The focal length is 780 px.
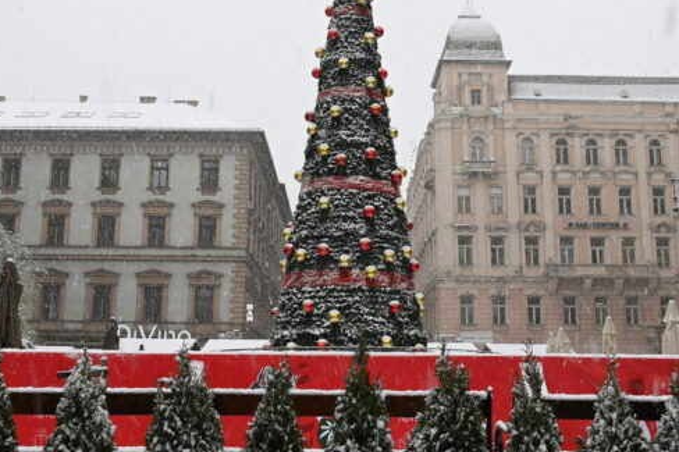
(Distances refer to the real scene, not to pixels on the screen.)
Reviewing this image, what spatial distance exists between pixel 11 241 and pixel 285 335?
103 ft

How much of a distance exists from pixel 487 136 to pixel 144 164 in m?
24.1

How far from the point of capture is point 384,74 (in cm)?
1322

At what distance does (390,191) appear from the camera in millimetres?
12558

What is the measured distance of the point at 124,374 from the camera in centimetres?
1161

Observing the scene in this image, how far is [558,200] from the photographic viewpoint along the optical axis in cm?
5512

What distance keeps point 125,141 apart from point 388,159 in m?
36.2

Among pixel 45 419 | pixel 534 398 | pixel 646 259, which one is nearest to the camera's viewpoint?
pixel 534 398

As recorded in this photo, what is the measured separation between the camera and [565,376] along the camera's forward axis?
37.3 ft

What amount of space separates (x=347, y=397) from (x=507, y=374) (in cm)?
602

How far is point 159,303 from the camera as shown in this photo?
44.0 metres

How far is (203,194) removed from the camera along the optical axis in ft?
150

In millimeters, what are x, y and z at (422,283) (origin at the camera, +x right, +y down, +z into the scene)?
(7060, 4856, 66355)

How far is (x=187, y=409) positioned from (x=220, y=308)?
3873 centimetres

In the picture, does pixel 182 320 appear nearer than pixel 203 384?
No

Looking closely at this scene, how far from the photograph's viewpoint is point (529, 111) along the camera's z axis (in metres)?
55.8

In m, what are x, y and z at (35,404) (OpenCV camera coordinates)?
(-2.51, 1.47, 6.47)

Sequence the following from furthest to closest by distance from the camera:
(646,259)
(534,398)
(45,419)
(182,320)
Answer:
(646,259) → (182,320) → (45,419) → (534,398)

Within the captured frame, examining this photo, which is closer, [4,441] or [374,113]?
[4,441]

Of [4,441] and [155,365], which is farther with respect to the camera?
[155,365]

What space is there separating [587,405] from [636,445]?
38.2 inches

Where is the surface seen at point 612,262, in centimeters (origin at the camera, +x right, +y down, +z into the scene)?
(1884, 249, 5357)

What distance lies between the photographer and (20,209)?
4555cm
